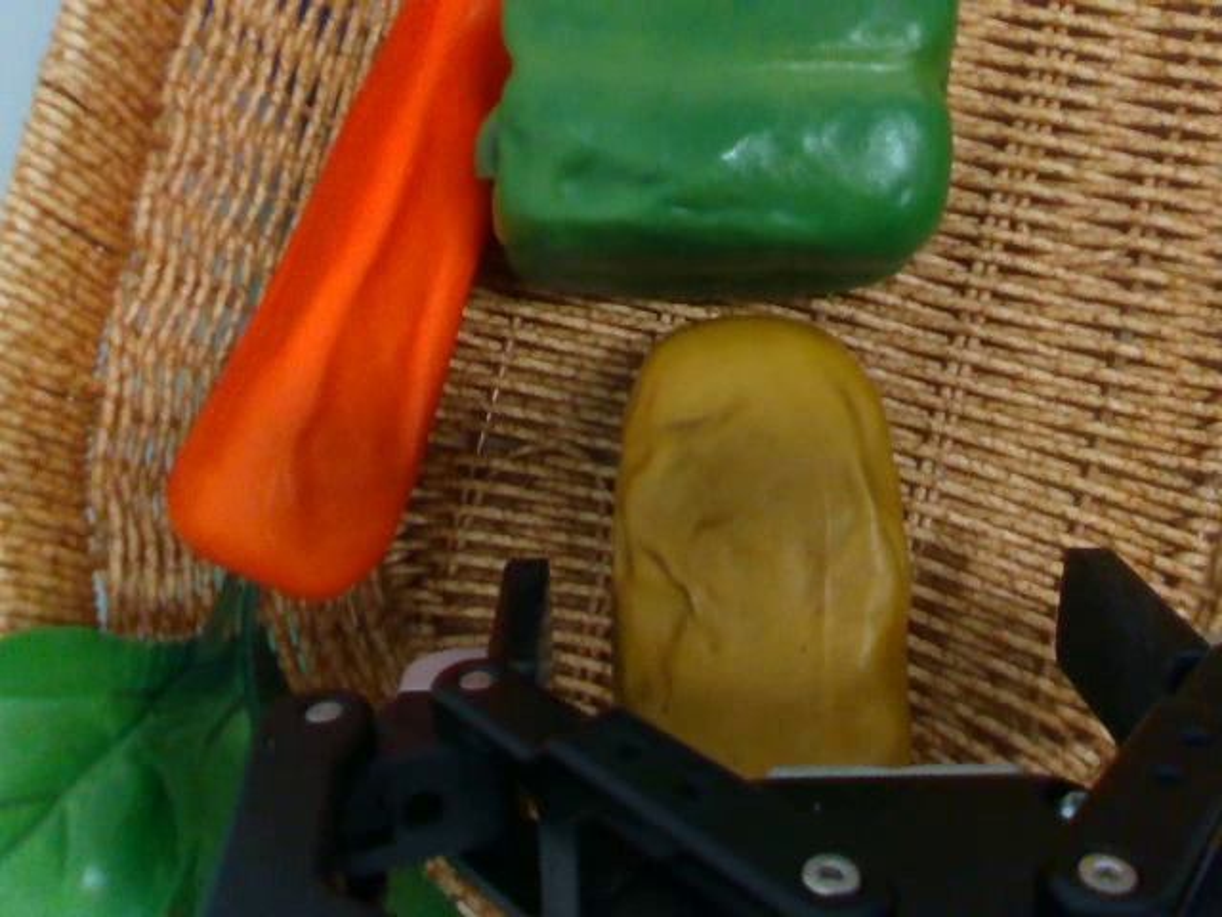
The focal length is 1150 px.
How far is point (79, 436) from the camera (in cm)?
21.4
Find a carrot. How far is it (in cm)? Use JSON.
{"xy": [333, 363], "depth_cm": 21.0}
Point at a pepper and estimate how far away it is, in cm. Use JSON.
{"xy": [718, 132], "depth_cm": 18.9}
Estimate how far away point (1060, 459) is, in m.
0.23
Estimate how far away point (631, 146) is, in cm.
19.1
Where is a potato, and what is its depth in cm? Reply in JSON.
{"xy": [764, 533], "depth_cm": 18.4}
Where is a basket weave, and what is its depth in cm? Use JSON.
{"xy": [1070, 342], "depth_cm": 23.0}
